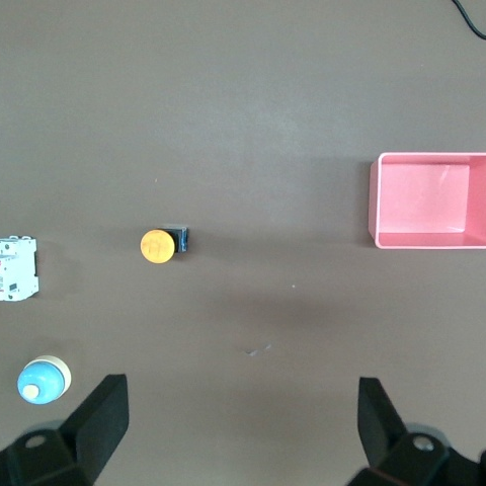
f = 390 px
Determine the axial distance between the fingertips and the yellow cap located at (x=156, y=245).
Ignoring sideways offset, the yellow cap located at (x=156, y=245) is ahead of the fingertips along the gripper's axis by 28.9 cm.
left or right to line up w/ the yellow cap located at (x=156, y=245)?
To bring the tool in line with the yellow cap located at (x=156, y=245), nudge it left.
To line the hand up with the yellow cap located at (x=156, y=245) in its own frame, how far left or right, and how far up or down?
The sideways and vertical offset from the gripper's axis to the yellow cap located at (x=156, y=245) is 11.9 cm to the left and 2.6 cm up.
